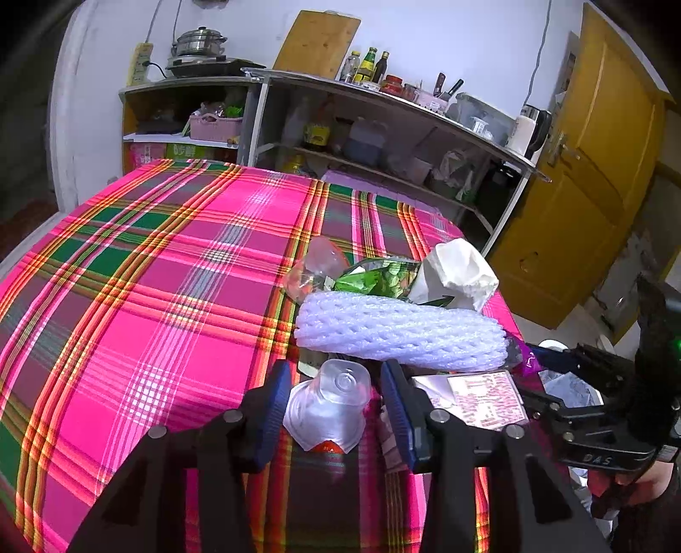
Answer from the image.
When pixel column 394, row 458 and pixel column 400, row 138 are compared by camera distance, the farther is pixel column 400, row 138.
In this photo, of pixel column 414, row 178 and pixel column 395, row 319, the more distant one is pixel column 414, row 178.
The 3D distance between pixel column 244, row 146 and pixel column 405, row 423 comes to 39.6in.
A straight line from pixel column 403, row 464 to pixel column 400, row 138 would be 52.6in long.
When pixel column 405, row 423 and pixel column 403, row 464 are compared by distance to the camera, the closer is pixel column 405, row 423.
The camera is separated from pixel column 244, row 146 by 31.6in.
